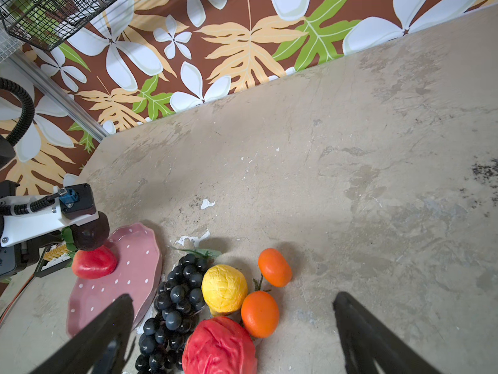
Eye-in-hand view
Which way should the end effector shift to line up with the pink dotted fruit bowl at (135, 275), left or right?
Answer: The answer is left.
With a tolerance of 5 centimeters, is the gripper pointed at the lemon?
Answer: nope
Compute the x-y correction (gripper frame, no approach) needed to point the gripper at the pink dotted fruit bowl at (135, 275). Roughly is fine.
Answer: Move 17 centimeters left and 20 centimeters down.
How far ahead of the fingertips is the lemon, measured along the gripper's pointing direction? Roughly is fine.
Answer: Around 11 centimeters forward.
